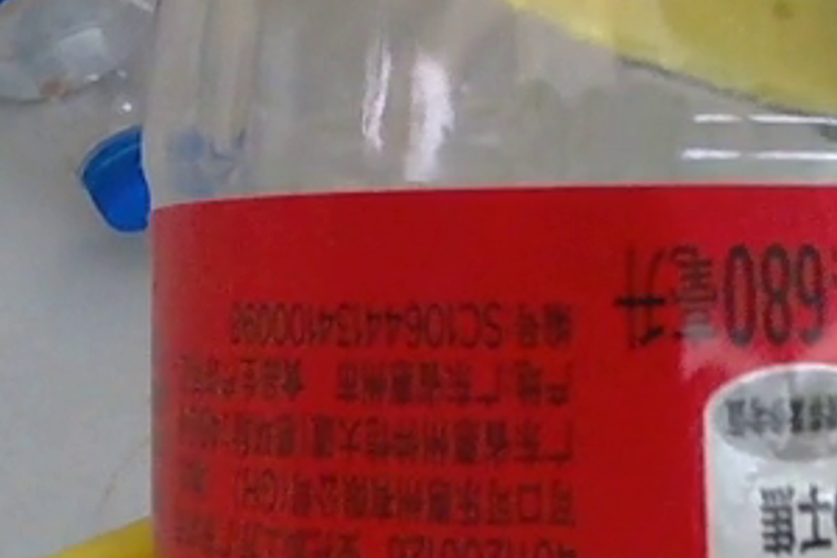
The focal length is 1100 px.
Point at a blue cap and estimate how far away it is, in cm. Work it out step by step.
Location: (115, 179)
Edge pixels: (108, 138), (121, 229)
Apparent span = √((121 − 108)² + (229 − 138)²) = 92 px
Actual span ≈ 2.8 cm
Depth = focal length × actual span ÷ apparent span = 1100 × 2.8 ÷ 92 = 33.5 cm
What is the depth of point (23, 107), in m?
0.369
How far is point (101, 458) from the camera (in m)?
0.302
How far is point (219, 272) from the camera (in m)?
0.062
